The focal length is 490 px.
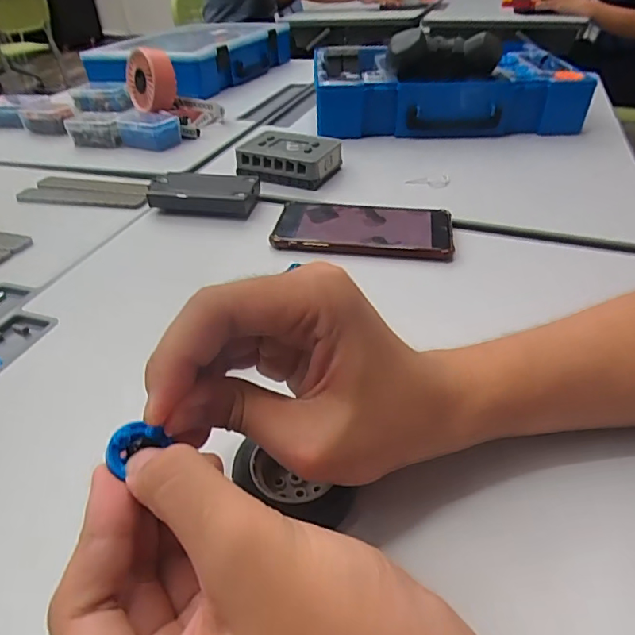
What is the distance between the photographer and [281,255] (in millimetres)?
428

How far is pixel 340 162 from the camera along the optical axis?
0.570m

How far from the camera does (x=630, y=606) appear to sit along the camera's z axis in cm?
21.2

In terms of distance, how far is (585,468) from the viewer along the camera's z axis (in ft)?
0.845

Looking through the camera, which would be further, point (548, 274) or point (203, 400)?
point (548, 274)

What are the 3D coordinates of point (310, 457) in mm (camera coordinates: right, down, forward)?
(-3, 53, 186)

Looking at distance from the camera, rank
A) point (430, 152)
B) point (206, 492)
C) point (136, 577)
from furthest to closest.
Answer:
1. point (430, 152)
2. point (136, 577)
3. point (206, 492)

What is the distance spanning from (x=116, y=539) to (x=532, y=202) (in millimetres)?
660

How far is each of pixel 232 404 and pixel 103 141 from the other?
58.5 centimetres

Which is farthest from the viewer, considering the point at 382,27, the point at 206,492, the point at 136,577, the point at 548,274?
the point at 382,27

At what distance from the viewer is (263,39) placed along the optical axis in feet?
3.260

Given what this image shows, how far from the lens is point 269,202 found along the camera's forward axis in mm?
507

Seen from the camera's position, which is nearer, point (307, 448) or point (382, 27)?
point (307, 448)

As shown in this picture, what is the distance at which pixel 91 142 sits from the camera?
655mm

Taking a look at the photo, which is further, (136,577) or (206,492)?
(136,577)

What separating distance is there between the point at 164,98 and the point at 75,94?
21.5 centimetres

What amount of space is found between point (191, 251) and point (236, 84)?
60.2 centimetres

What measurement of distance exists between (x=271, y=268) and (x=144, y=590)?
0.956 feet

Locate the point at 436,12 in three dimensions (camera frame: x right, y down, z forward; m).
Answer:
(0.397, -1.014, 1.630)

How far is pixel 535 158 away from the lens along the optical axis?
648 mm

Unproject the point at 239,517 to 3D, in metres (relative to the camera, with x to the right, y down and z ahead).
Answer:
(-0.023, 0.058, 0.143)

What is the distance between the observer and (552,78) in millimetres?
630

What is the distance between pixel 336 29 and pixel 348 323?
170.6 cm
